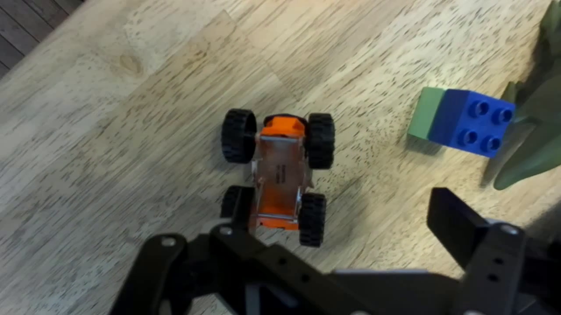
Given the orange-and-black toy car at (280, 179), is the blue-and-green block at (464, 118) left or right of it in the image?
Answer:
Right.
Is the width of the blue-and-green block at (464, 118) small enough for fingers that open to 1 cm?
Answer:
Nope.
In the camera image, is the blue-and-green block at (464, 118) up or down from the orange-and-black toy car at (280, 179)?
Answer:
Up.
